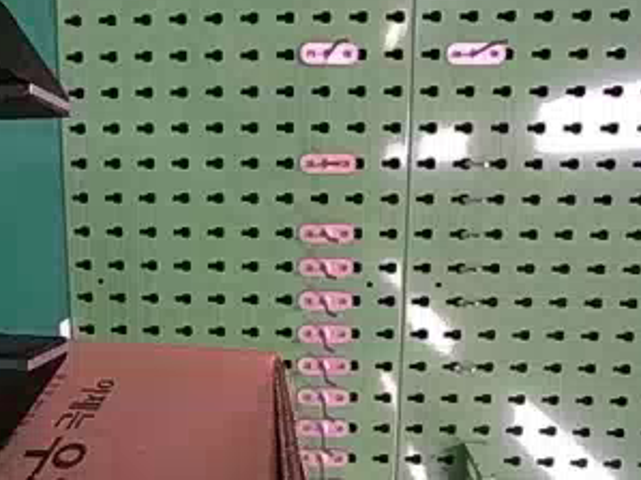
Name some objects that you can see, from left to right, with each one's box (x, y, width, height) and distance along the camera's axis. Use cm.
1. pink pegboard hook: [296, 420, 53, 17]; 74.6 cm
2. pink pegboard hook: [298, 223, 58, 21]; 69.9 cm
3. pink pegboard hook: [298, 257, 58, 22]; 70.6 cm
4. pink pegboard hook: [298, 39, 62, 27]; 66.0 cm
5. pink pegboard hook: [298, 291, 56, 24]; 71.6 cm
6. pink pegboard hook: [298, 388, 54, 19]; 73.6 cm
7. pink pegboard hook: [298, 326, 56, 23]; 72.3 cm
8. pink pegboard hook: [298, 356, 56, 21]; 72.9 cm
9. pink pegboard hook: [300, 154, 58, 22]; 68.4 cm
10. pink pegboard hook: [300, 450, 49, 17]; 75.3 cm
11. pink pegboard hook: [446, 41, 62, 25]; 65.0 cm

